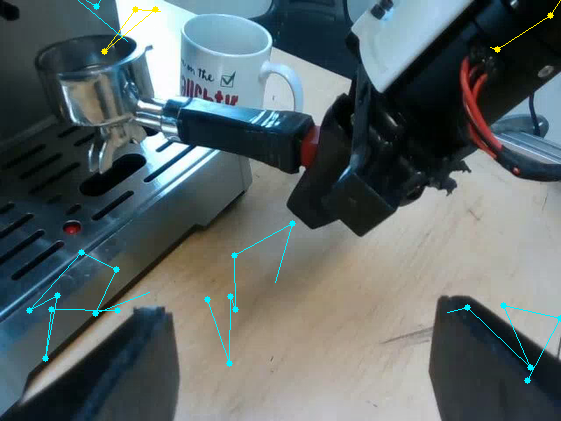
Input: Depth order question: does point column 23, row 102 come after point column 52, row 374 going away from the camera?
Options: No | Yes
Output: Yes
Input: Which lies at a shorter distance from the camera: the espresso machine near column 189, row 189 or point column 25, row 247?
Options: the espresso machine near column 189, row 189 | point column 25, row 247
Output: point column 25, row 247
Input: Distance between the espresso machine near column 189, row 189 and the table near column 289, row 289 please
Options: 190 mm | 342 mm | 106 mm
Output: 106 mm
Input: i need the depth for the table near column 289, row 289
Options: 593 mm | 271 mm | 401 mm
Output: 401 mm
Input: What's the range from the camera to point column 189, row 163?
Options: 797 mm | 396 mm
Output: 396 mm
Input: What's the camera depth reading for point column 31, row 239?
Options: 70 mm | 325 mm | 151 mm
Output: 325 mm
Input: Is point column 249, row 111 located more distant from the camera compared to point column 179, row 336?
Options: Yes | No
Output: No
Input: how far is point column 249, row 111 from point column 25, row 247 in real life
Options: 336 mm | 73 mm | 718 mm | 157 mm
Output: 157 mm
